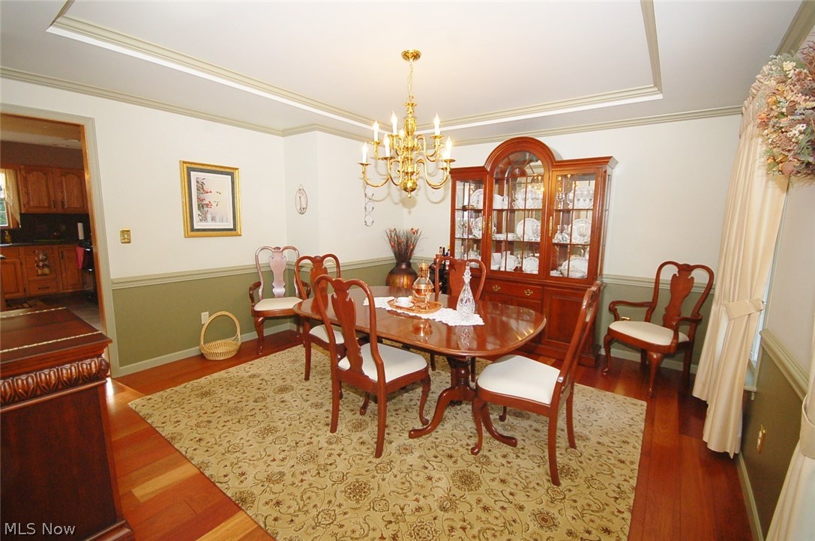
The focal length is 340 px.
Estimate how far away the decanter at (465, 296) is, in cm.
228.0
